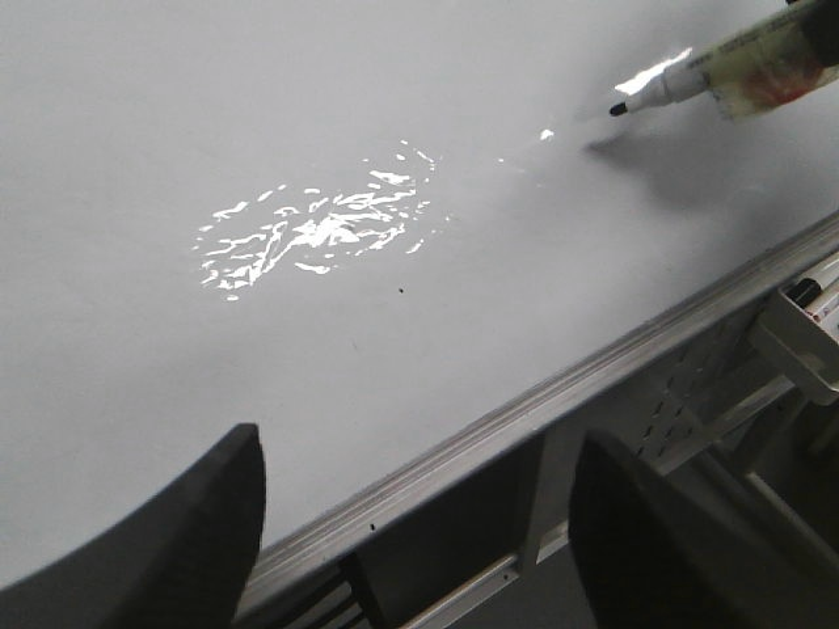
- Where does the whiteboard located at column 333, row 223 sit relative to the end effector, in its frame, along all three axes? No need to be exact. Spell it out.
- Left by thirty-two millimetres; up by five millimetres; forward by one hundred fifty-five millimetres.
